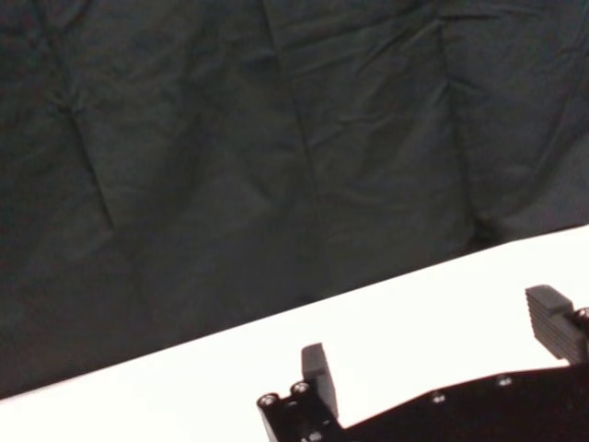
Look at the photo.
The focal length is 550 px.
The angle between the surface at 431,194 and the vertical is 6°.
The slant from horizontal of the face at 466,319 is 0°.
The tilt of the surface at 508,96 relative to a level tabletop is 85°.
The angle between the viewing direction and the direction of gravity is 78°.
